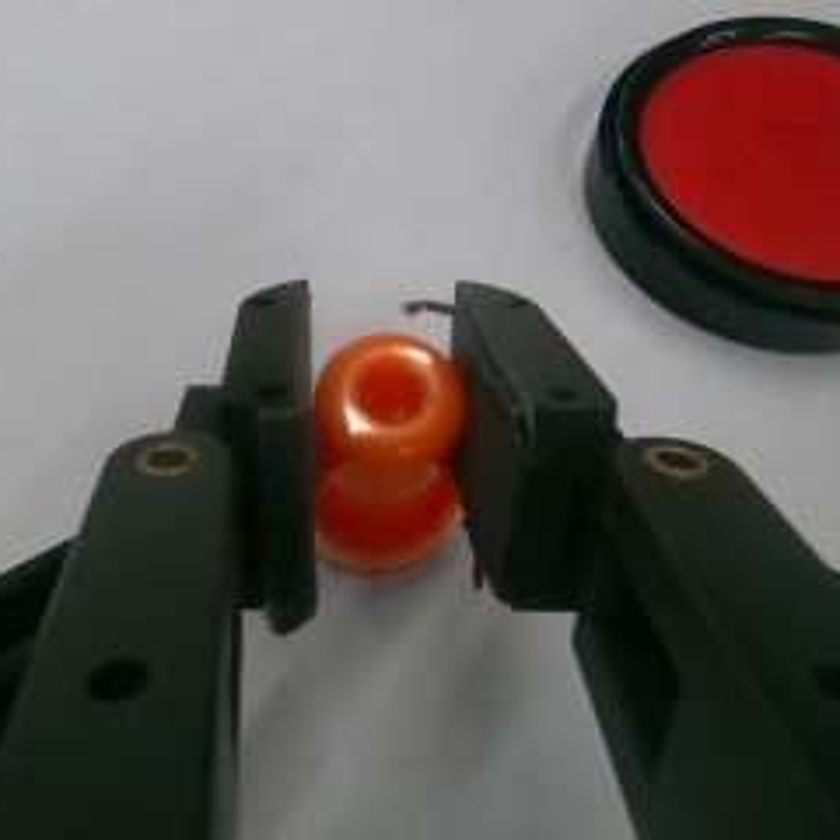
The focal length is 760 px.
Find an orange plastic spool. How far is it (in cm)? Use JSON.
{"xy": [386, 393], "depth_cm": 10.2}
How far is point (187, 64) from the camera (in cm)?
16.1
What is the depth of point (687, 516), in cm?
6.9
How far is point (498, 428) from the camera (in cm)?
8.8
